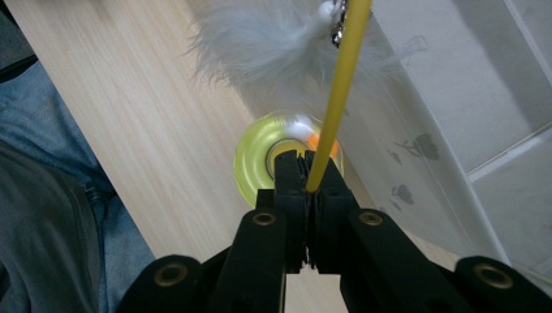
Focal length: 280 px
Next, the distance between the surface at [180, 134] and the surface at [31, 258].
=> 21 centimeters
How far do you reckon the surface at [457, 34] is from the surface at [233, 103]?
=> 30 centimeters
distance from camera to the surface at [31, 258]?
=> 31 centimeters
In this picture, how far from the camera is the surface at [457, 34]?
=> 36 centimeters
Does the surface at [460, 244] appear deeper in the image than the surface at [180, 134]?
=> no
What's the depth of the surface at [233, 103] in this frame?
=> 36 centimeters
